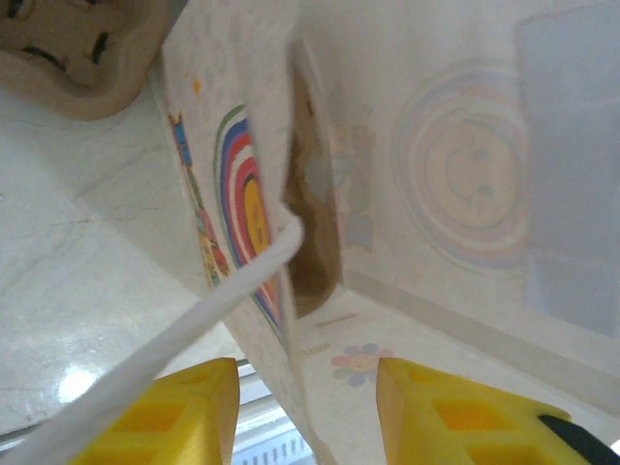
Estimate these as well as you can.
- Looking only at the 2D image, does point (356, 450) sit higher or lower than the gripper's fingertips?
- Point (356, 450) is lower in the 2D image.
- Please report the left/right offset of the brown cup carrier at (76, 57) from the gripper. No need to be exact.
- Roughly 148 mm left for the brown cup carrier at (76, 57).
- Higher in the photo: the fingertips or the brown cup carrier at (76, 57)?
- The brown cup carrier at (76, 57) is higher in the photo.
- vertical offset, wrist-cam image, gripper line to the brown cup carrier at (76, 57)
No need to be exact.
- That's 68 mm up, gripper frame.
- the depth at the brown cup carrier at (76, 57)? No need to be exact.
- 243 mm, roughly.
